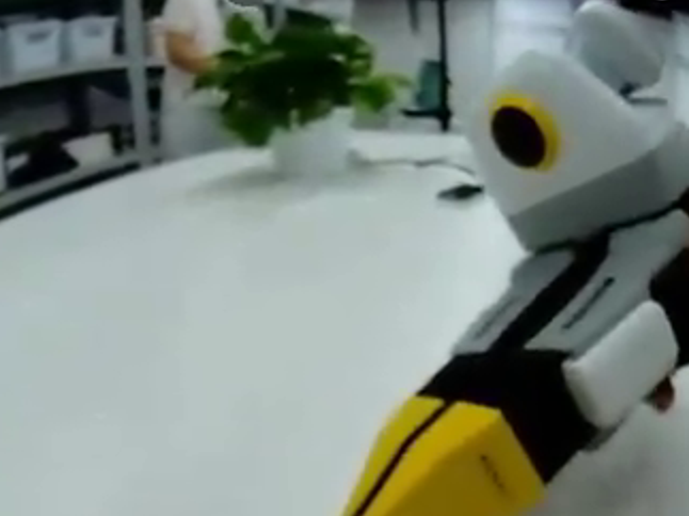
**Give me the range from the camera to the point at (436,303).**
That's 0.316 metres.

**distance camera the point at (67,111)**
Depth: 2.288 metres.

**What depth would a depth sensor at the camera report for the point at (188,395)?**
It's about 0.217 metres away.

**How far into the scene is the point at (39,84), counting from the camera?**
It's about 1.812 metres away.

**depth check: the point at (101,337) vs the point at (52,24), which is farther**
The point at (52,24), by depth.

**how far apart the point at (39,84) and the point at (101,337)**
It's about 2.265 metres.

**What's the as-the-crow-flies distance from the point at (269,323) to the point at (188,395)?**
Looks like 0.085 metres.

